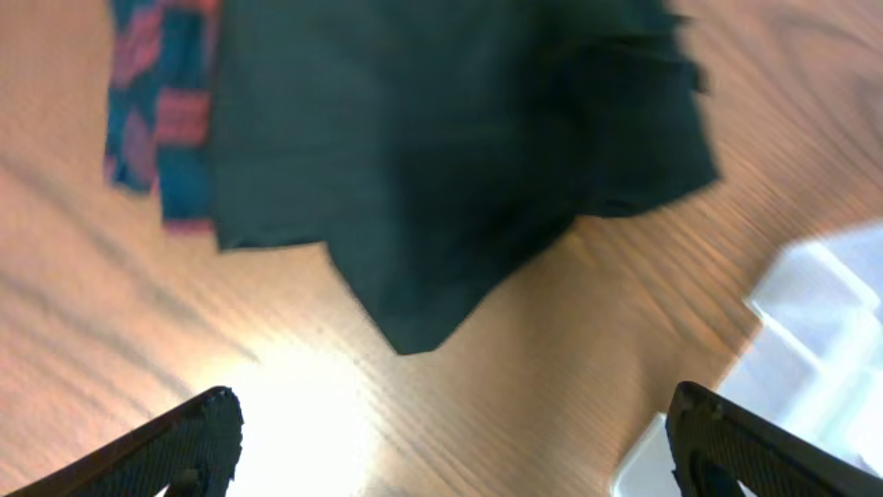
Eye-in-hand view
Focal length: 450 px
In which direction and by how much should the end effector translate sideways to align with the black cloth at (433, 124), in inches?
0.2 in to the left
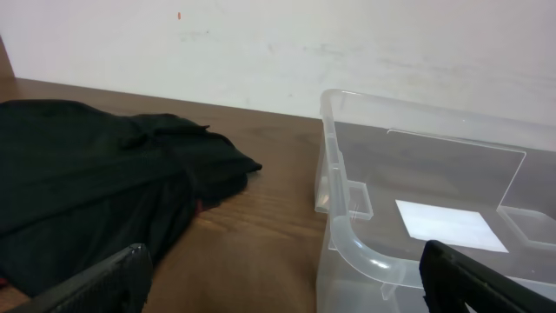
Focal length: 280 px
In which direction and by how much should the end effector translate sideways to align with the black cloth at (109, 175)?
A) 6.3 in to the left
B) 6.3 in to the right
A
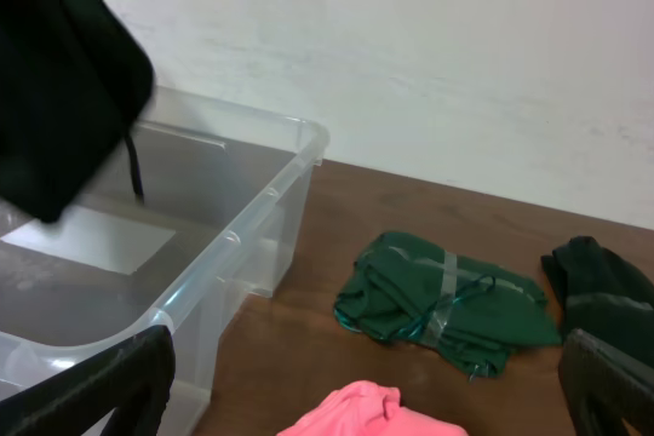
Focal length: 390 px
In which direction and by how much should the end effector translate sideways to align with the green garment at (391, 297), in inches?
0.8 in to the right
